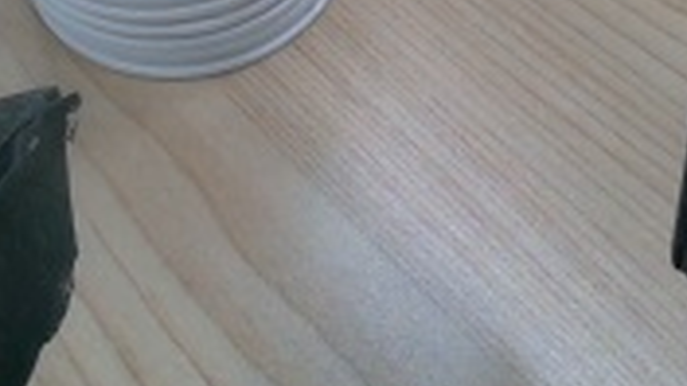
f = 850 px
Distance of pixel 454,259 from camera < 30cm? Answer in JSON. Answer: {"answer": true}
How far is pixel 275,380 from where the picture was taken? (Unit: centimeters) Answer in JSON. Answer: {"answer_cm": 15.0}
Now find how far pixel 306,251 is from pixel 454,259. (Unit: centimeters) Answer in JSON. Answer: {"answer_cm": 2.7}
